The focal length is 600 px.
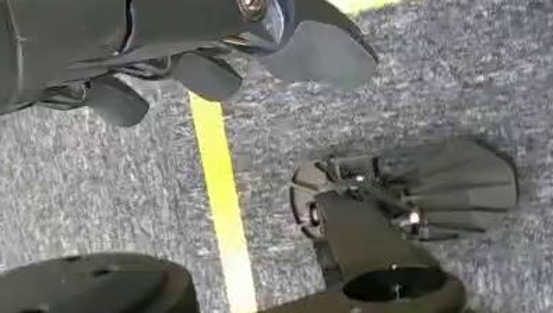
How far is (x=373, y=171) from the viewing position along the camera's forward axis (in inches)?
26.08

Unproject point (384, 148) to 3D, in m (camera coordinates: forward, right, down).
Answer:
(0.669, 0.114, -0.007)

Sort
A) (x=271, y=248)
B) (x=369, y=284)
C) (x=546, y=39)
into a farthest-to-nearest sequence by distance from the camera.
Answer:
(x=271, y=248)
(x=546, y=39)
(x=369, y=284)

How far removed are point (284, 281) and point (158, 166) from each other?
23.5 cm

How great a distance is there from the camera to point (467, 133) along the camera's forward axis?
2.062 ft

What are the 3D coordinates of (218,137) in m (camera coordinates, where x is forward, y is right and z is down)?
(0.771, -0.076, -0.023)

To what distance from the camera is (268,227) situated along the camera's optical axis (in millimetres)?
761

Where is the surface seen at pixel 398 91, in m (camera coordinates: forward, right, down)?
(0.653, 0.124, -0.066)

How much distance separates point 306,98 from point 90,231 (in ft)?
1.415

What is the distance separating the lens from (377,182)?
654 mm

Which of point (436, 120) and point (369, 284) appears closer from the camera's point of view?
point (369, 284)

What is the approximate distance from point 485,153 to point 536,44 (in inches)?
4.19

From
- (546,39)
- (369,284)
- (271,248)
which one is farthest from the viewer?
(271,248)

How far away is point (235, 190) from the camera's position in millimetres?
773

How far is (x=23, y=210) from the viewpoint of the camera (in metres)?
0.984

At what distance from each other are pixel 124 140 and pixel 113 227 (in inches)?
5.56

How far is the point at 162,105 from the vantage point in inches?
31.67

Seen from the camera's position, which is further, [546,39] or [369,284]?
[546,39]

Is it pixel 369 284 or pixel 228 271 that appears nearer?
pixel 369 284

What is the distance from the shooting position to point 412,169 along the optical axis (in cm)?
64.6

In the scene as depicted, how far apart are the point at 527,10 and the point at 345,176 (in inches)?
9.17

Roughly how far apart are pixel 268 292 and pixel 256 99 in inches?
9.86

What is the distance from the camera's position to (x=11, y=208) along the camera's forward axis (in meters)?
0.997
